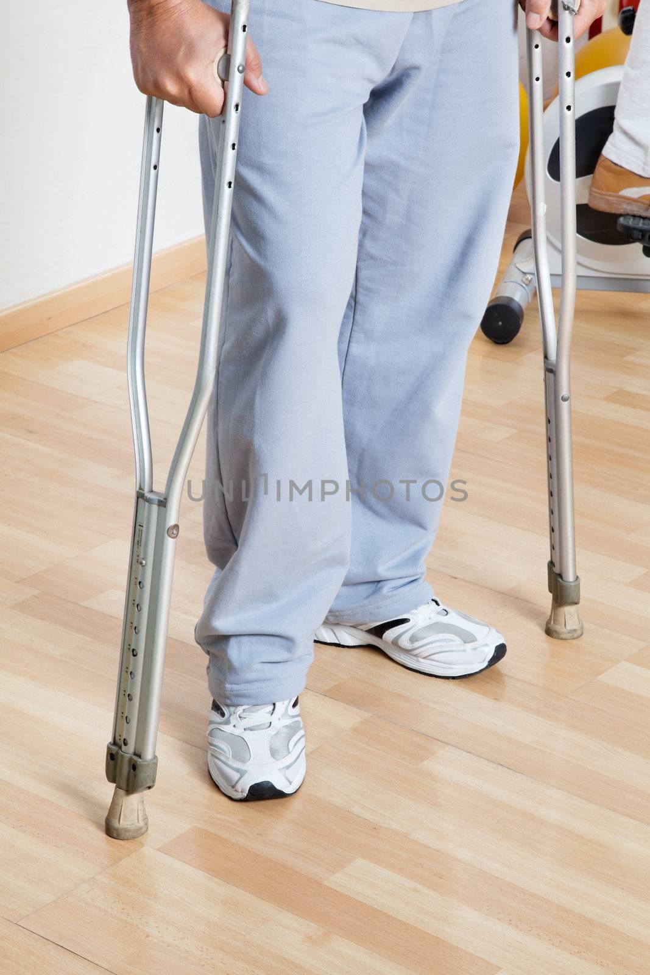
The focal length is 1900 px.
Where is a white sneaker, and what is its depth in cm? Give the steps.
Pixel: (425, 641)
Opposite edges: (316, 631), (505, 648)
Span in the image = √((505 − 316)² + (648 − 631)²) = 190 px
True span ≈ 25.0 cm
Depth = focal length × true span ÷ span in the image = 1900 × 25.0 ÷ 190 = 250.0 cm
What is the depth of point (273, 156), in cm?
206.1
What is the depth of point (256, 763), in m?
2.245
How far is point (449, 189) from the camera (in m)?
2.295
